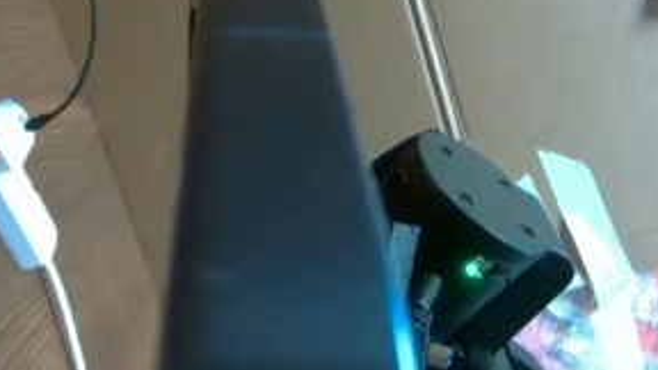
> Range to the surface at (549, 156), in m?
Looks like 0.978m.
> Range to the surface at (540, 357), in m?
Looks like 1.051m.
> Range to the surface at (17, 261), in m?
Looks like 0.633m.
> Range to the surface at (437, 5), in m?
Looks like 0.929m.
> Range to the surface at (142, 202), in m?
Looks like 0.983m.
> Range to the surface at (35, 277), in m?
Looks like 0.663m.
